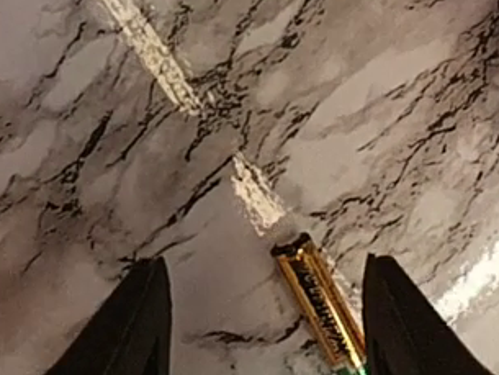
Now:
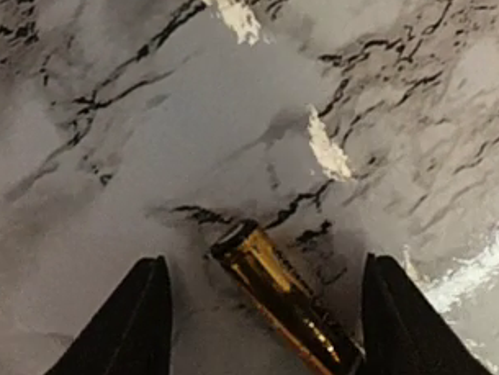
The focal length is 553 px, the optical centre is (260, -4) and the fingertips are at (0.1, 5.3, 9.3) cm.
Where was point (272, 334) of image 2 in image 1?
out of view
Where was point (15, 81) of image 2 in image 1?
[65, 246]
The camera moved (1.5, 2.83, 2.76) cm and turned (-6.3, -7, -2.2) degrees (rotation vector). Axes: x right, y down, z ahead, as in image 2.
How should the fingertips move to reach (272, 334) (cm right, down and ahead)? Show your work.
Match in image 1: out of view, so can't triangulate
Depth by eye: about 9.4 cm
Right of the camera: about 0.2 cm
Down from the camera: about 6.6 cm
Offset = (right, down, depth) - fingertips = (0.2, 6.6, 9.4) - (0.1, 5.3, 9.3) = (0.1, 1.3, 0.1) cm
Would the fingertips close on that exact spot? maybe
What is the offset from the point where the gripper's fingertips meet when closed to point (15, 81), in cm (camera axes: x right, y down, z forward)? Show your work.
Match in image 1: (65, 246)
Lens distortion: large, but it mostly cancels out here
With the camera's turn undone = (65, 246) rotated by (6.3, 7, 2.2) degrees = (137, 163)
Shift in x = 137 - 15 = 122 px
Pixels from centre = 137 - 260 = -123 px
Depth = (focal length * move right - pixels from centre * move ahead) / shift = (553 * 1.5 - (-123) * 2.76) / 122 = (829.5 - (-339.48)) / 122 = 1168.98 / 122 = 9.6 cm
Right of the camera: about -4.6 cm
Down from the camera: about 1.6 cm
Offset = (right, down, depth) - fingertips = (-4.6, 1.6, 9.6) - (0.1, 5.3, 9.3) = (-4.7, -3.7, 0.3) cm
Would the fingertips close on that exact spot? no
